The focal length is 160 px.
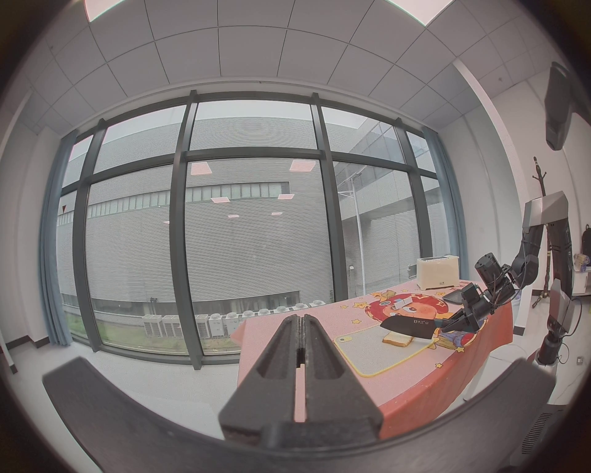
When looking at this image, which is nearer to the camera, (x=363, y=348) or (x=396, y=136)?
(x=363, y=348)

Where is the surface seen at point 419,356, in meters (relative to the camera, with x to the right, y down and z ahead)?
(0.316, 0.304, 0.279)

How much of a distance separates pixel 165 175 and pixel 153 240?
25.43 inches

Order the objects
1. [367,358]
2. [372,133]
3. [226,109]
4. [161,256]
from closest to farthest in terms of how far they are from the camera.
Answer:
[367,358] → [161,256] → [226,109] → [372,133]

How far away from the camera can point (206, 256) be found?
4.449ft

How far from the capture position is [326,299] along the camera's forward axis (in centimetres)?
157.4

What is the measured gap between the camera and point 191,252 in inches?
52.21

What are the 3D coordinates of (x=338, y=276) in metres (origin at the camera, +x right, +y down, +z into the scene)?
(0.424, 0.389, 1.516)

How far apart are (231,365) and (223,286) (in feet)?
2.482

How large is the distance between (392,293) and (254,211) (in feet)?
4.218

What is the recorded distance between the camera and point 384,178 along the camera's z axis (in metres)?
1.839

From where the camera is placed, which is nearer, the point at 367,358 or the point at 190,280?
the point at 367,358

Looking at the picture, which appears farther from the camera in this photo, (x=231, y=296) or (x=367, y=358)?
(x=231, y=296)

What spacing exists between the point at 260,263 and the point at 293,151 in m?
1.173

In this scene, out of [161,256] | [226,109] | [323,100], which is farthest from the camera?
[323,100]

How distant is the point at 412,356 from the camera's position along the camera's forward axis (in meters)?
0.287

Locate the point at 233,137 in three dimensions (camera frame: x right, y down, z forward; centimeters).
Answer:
(-64.9, -104.0, 147.1)

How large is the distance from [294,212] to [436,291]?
1.297 meters

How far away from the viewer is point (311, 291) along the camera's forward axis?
1.549m

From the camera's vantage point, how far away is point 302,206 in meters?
1.594

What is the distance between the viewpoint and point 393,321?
1.301ft

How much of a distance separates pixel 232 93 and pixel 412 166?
8.437 feet

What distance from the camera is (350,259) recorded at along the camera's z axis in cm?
162.2
